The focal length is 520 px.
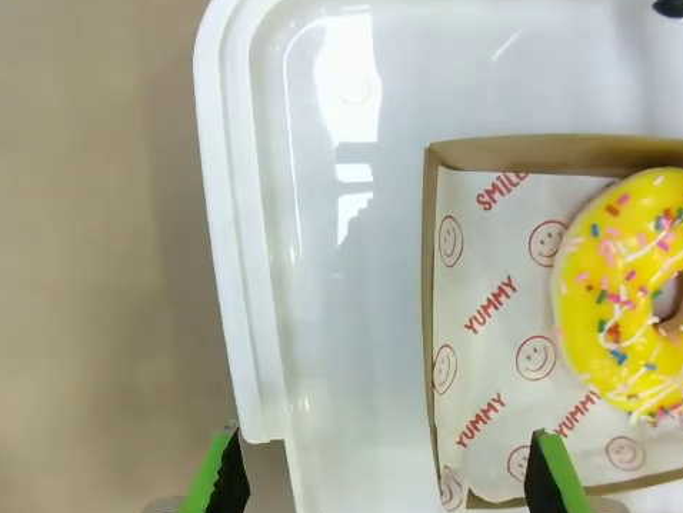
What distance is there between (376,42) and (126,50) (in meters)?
0.102

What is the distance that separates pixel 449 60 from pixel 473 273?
0.076m

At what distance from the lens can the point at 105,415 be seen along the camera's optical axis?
22.3 centimetres

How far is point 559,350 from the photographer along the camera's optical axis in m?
0.183

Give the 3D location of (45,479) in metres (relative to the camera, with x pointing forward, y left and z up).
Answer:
(0.237, 0.167, -0.120)

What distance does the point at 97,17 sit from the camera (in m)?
0.187

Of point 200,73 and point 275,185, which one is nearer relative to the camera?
point 200,73

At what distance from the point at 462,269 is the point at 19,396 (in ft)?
0.743

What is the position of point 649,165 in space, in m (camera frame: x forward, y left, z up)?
(0.159, -0.108, 0.035)

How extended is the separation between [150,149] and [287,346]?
0.096 meters

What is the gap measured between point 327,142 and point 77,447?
0.640 feet

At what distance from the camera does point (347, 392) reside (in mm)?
199

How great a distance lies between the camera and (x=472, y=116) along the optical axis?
6.82 inches

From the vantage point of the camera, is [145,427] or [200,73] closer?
[200,73]

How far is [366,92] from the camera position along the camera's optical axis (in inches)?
6.86

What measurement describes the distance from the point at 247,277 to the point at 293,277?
0.019 meters

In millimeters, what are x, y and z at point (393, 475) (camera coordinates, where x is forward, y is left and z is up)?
(205, -22, -92)

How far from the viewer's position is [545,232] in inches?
7.04

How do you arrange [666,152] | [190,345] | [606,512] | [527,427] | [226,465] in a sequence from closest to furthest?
[606,512] → [226,465] → [666,152] → [527,427] → [190,345]

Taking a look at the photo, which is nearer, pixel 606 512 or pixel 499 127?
pixel 606 512

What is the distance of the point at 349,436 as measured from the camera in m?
0.203

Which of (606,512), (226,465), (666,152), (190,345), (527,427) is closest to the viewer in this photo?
(606,512)

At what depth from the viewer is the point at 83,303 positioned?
212 mm
